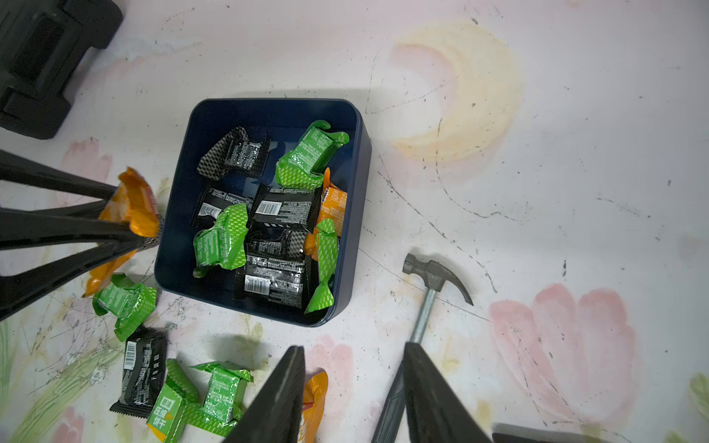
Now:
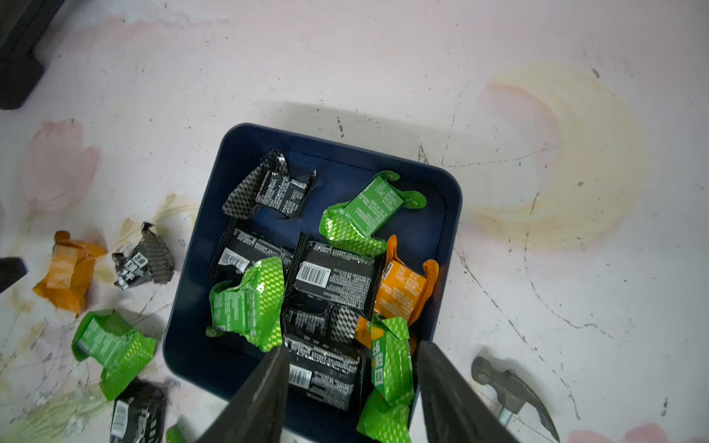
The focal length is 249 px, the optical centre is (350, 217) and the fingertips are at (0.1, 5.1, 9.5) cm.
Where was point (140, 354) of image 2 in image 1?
[145, 306]
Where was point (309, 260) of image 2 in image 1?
[266, 199]
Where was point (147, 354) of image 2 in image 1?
[151, 305]
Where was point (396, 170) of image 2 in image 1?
[327, 120]
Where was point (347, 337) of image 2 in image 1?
[298, 253]
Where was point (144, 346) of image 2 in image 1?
[148, 298]
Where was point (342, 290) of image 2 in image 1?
[289, 214]
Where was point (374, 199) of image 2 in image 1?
[311, 143]
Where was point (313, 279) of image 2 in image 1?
[268, 211]
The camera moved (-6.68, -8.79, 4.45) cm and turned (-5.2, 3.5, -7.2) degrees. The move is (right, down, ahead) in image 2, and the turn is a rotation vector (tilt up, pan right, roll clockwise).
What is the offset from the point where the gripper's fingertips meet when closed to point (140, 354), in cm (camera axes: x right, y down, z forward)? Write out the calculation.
Match in image 1: (145, 306)
Lens distortion: small
With the camera's turn undone = (145, 306) rotated by (5.2, -3.5, 7.2) degrees = (115, 258)
Parallax in y = 258 - 354 = -96 px
Pixels from centre = 258 - 217 = 41 px
Depth = (focal length * move down - pixels from centre * move ahead) / parallax = (249 * (-8.79) - 41 * 4.45) / (-96) = (-2188.71 - 182.45) / (-96) = -2371.16 / (-96) = 24.7 cm
Right of the camera: about -20.9 cm
Down from the camera: about 12.7 cm
Offset = (right, down, depth) - fingertips = (-20.9, 12.7, 24.7) - (0.1, 5.1, 9.5) = (-21.0, 7.6, 15.2) cm
Would the fingertips close on that exact spot? no
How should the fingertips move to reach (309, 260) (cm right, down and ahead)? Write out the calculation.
Match in image 1: (266, 199)
Lens distortion: small
With the camera's turn undone = (266, 199) rotated by (5.2, -3.5, 7.2) degrees = (252, 164)
Parallax in y = 164 - 260 = -96 px
Pixels from centre = 164 - 217 = -53 px
Depth = (focal length * move down - pixels from centre * move ahead) / parallax = (249 * (-8.79) - (-53) * 4.45) / (-96) = (-2188.71 - (-235.85)) / (-96) = -1952.86 / (-96) = 20.3 cm
Right of the camera: about -3.4 cm
Down from the camera: about 3.3 cm
Offset = (right, down, depth) - fingertips = (-3.4, 3.3, 20.3) - (0.1, 5.1, 9.5) = (-3.5, -1.8, 10.8) cm
Would the fingertips close on that exact spot? no
